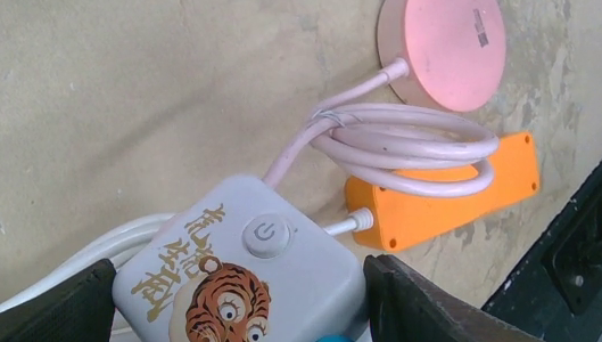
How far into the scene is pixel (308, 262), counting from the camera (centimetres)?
Around 12.6cm.
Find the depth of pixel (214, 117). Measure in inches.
That's 10.9in.
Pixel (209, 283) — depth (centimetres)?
Close to 12.5cm.
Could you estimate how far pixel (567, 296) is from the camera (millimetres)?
The camera is 437mm from pixel (567, 296).
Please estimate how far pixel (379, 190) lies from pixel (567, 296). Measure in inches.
I get 9.8in.
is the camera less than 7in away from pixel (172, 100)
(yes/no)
No.
